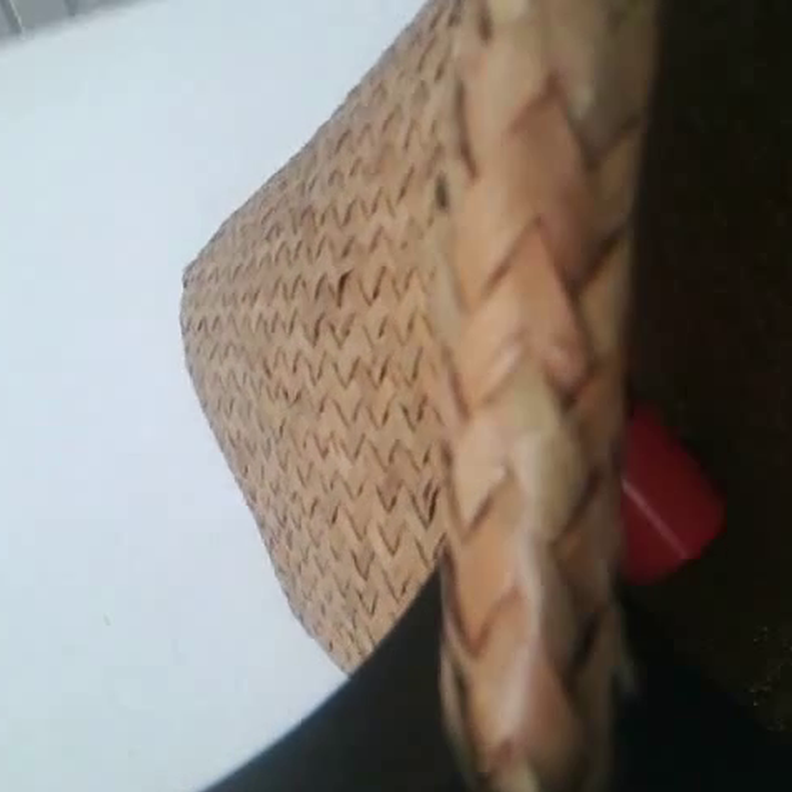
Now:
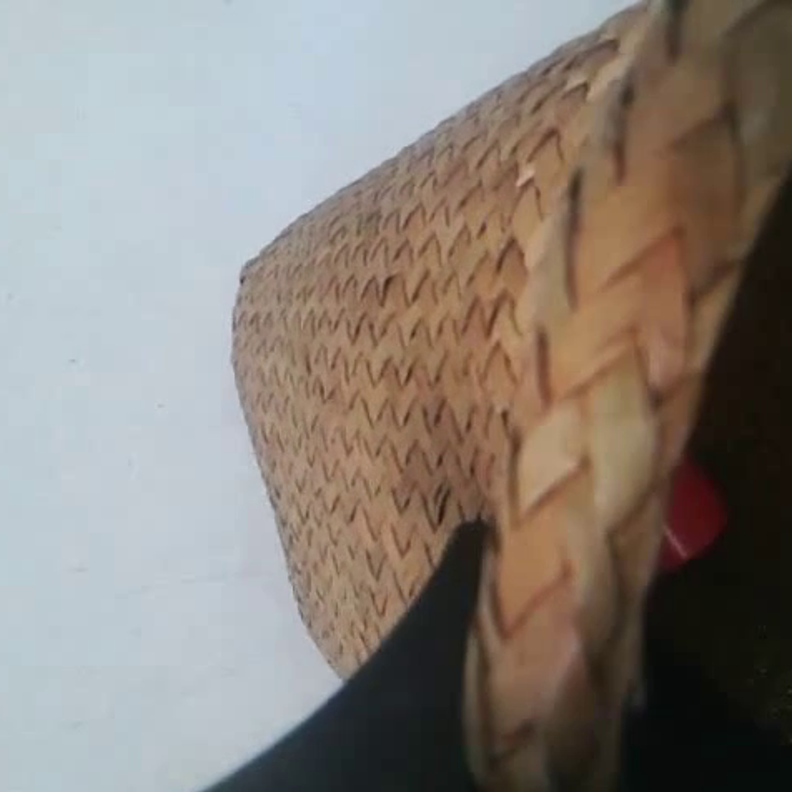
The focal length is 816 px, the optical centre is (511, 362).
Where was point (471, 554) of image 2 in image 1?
on the gripper
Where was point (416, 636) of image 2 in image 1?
on the gripper
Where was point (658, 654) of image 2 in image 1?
on the gripper
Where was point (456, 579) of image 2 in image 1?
on the gripper
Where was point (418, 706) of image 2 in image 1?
on the gripper
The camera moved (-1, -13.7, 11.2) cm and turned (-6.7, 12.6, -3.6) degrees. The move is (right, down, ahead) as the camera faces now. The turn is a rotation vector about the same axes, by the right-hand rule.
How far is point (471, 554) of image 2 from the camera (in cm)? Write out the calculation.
Match in image 1: it moves with the camera, so can't triangulate
Estimated depth ≈ 10.3 cm
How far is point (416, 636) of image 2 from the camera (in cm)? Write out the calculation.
Match in image 1: it moves with the camera, so can't triangulate
Estimated depth ≈ 8.5 cm
